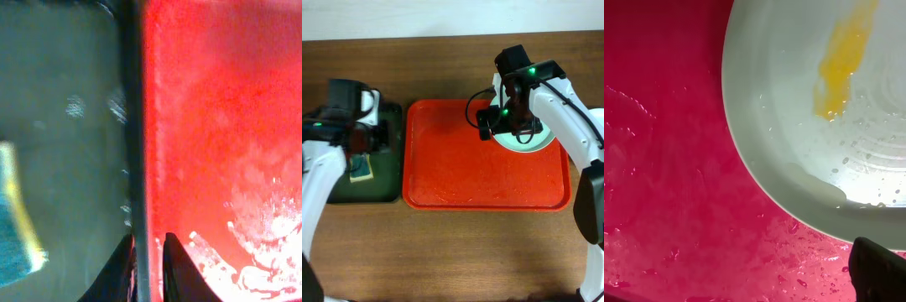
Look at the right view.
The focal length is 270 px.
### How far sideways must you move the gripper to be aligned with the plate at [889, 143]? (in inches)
Something like 3.7 inches to the right.

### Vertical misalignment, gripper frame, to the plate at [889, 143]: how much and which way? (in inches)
Should be 0.5 inches up.

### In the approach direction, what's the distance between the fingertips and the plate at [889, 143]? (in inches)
Estimated 2.6 inches.

